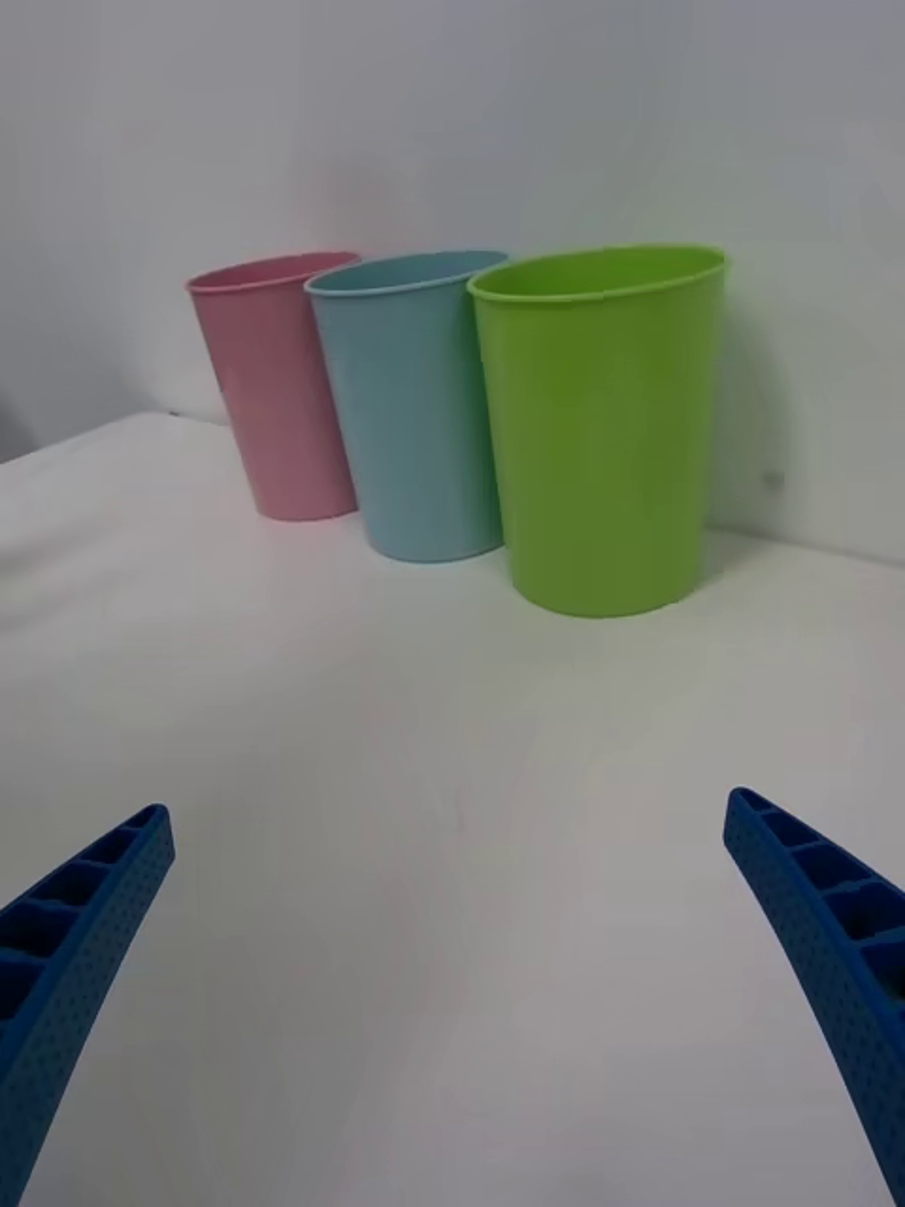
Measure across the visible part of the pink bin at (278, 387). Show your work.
Physical span ≈ 26.2 cm
Opposite edges: (273, 259), (273, 519)
Span in pixels = 519 - 259 = 260 px
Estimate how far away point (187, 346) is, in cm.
100.7
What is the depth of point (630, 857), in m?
0.361
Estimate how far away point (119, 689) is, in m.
0.533
